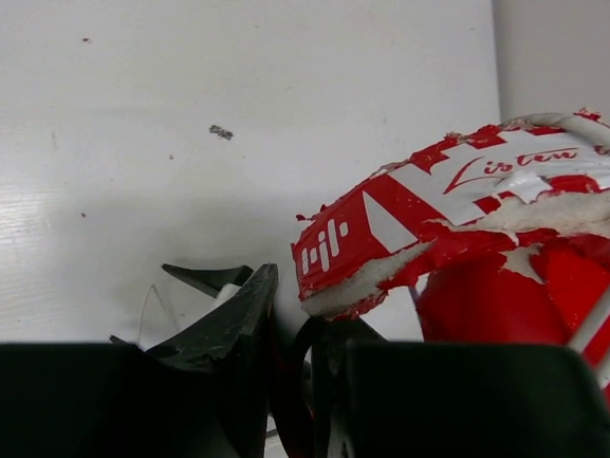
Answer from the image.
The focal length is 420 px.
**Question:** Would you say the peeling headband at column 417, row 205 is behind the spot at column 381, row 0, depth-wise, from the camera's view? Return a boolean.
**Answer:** False

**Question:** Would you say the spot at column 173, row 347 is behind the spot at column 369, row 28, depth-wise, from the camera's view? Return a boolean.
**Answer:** False

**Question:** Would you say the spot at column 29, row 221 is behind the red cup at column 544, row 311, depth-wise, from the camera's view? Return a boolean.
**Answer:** True

